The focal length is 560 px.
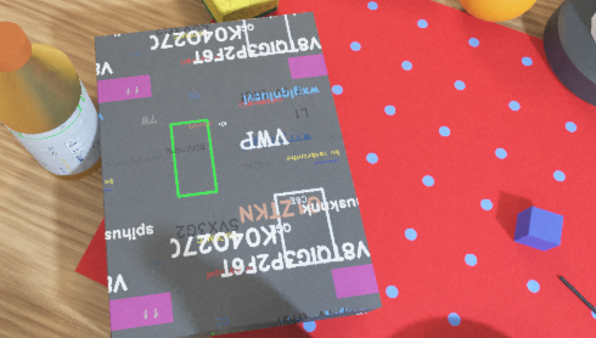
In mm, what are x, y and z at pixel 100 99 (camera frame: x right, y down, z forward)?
(-168, -59, 458)

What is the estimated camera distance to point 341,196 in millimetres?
456

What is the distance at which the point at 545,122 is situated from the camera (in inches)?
22.26

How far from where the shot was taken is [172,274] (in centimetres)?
41.9

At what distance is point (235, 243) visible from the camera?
43.3cm

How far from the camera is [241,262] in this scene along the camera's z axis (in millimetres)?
429

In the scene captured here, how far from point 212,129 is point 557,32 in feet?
1.140

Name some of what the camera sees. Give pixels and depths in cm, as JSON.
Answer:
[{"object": "block", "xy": [539, 229], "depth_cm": 50.0}, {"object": "bottle", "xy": [40, 101], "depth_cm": 36.5}]

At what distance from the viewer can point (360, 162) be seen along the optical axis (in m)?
0.529

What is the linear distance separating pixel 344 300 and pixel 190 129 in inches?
7.11

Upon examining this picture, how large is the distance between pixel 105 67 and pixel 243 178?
6.18 inches

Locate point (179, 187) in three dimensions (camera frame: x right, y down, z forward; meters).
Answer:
(-0.095, 0.015, 0.442)

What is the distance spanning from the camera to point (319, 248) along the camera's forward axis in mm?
440

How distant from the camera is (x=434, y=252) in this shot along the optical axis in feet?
1.673
